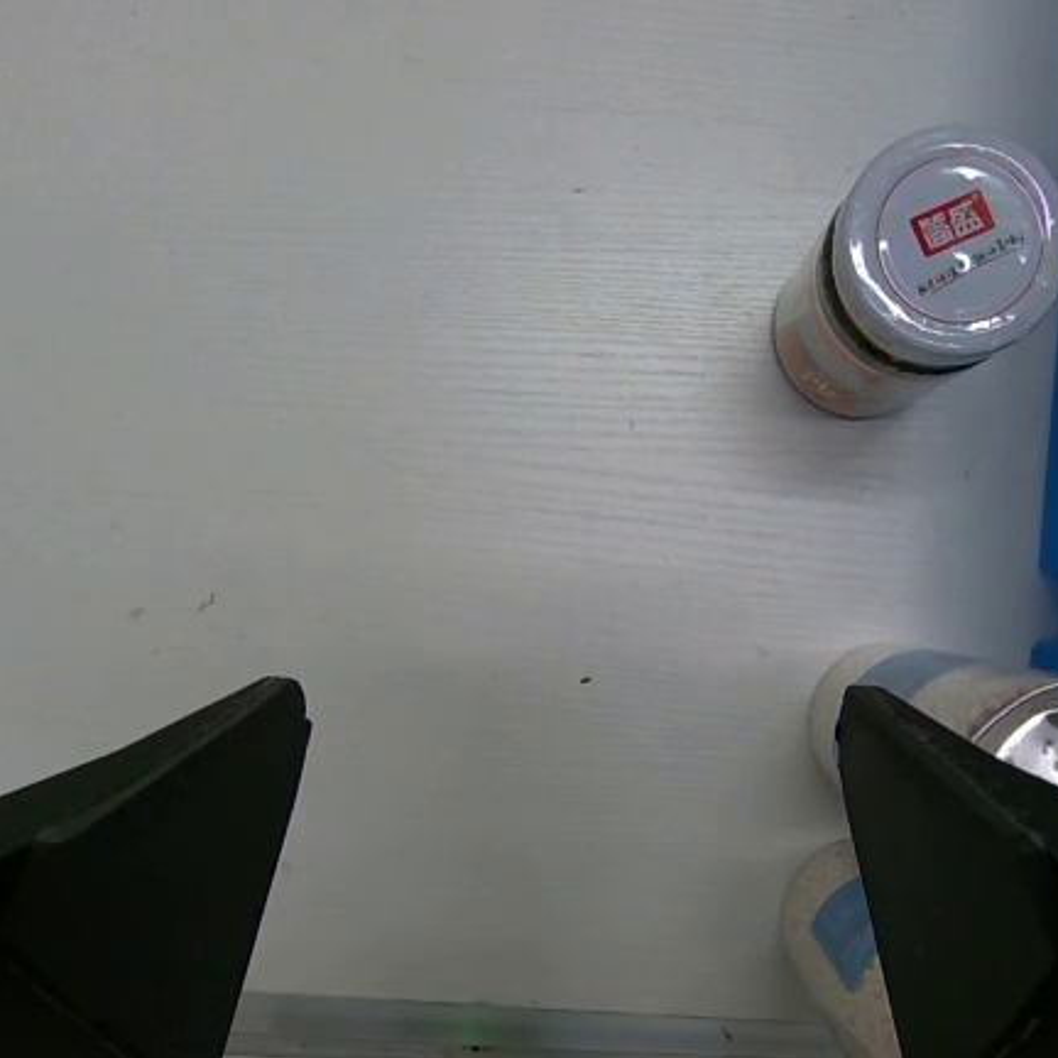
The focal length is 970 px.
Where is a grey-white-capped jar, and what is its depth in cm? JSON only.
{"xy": [944, 258], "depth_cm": 25.0}
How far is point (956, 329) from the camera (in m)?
0.251
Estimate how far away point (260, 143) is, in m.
0.341
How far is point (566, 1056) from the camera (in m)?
0.349
